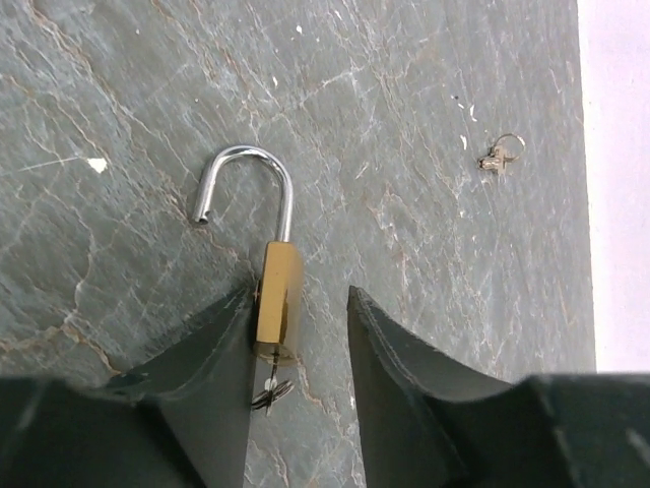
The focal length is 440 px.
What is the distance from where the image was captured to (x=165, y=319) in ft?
0.421

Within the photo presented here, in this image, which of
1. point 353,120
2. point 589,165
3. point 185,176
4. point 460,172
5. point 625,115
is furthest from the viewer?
point 589,165

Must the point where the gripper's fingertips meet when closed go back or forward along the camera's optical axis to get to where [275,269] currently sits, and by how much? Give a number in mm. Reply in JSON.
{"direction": "back", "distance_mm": 19}

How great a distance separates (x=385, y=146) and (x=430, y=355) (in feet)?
0.474

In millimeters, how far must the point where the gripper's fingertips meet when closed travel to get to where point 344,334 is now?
54

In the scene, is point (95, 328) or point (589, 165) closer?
point (95, 328)

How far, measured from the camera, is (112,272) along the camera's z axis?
0.381 ft

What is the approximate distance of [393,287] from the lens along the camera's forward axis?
225 mm

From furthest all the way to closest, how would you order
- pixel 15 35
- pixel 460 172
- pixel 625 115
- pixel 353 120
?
1. pixel 625 115
2. pixel 460 172
3. pixel 353 120
4. pixel 15 35

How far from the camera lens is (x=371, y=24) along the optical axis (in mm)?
203

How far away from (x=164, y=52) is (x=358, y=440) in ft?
0.592

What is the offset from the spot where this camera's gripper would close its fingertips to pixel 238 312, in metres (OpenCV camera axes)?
(-0.016, 0.001, -0.033)

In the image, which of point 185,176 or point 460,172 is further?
point 460,172

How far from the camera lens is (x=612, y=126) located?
0.552 metres

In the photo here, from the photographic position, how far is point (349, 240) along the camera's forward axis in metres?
0.196

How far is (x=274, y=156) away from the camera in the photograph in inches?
6.31

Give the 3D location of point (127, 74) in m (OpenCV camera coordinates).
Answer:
(-0.054, -0.046, 0.118)

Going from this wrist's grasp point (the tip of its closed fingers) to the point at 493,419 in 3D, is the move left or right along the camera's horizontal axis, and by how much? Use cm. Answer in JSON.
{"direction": "right", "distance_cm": 2.4}

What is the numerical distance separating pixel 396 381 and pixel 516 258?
1.096 feet

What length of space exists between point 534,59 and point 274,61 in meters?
0.322

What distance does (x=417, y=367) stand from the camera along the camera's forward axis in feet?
0.266

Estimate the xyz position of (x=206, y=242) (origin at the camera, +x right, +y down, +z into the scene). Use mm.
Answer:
(-38, 0, 139)

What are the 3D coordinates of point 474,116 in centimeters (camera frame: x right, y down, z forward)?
(10.0, -8.5, 29.6)

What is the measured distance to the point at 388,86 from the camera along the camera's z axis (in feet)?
0.707

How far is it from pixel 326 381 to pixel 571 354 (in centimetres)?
47.1

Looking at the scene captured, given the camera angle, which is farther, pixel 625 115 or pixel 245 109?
pixel 625 115

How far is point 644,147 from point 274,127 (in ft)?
1.843
